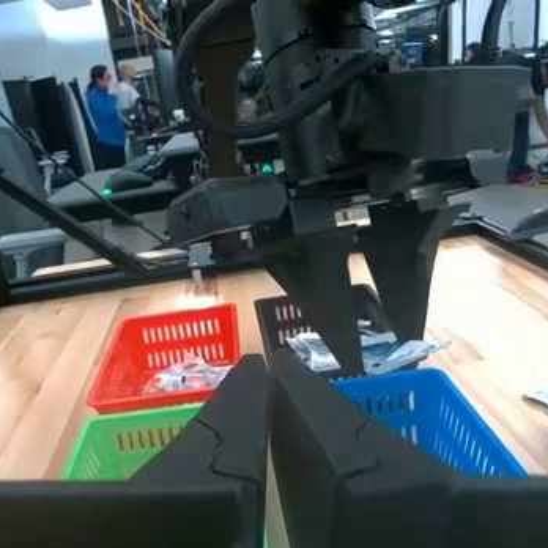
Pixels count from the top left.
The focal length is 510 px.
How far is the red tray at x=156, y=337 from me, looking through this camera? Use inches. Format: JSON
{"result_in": 19.3}
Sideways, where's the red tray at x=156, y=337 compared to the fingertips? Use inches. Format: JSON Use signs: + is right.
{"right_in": -2.9}
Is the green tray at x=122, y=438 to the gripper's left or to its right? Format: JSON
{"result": "left"}
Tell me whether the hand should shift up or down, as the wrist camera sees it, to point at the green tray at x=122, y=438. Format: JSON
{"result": "down"}
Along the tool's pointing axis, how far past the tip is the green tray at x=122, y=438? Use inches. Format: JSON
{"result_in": 7.3}
